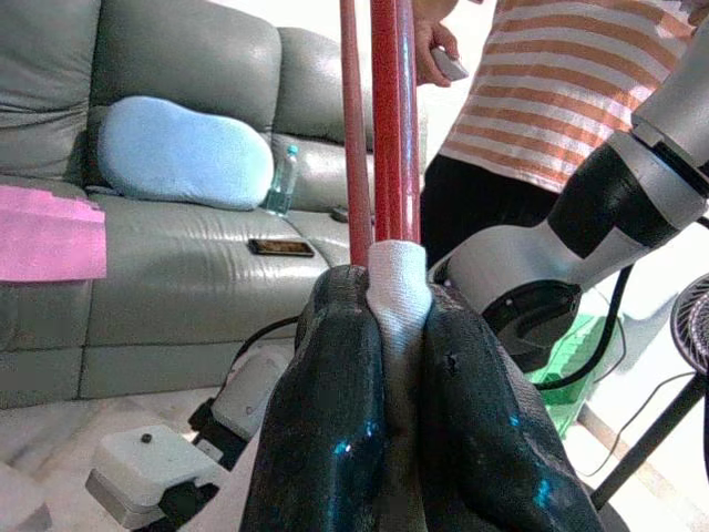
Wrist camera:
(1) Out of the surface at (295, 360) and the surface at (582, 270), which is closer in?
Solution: the surface at (295, 360)
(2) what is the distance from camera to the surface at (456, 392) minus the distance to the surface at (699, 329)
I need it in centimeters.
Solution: about -90.7 cm
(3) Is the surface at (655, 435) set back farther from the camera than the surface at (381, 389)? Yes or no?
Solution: yes
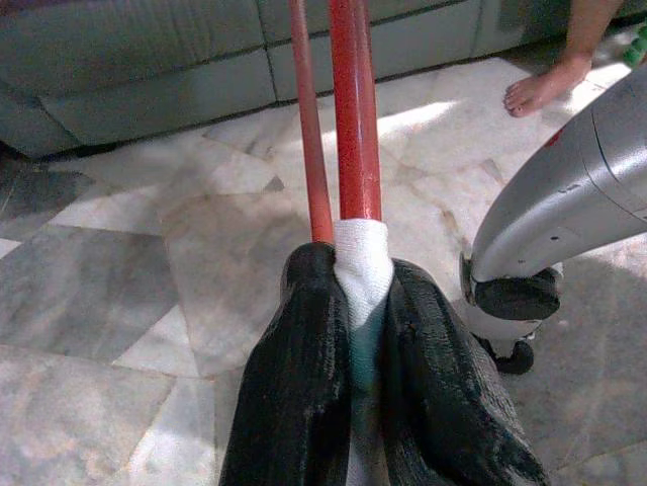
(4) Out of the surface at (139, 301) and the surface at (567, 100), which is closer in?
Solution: the surface at (139, 301)
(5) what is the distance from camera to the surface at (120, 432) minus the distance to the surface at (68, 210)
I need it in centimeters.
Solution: about -28.7 cm
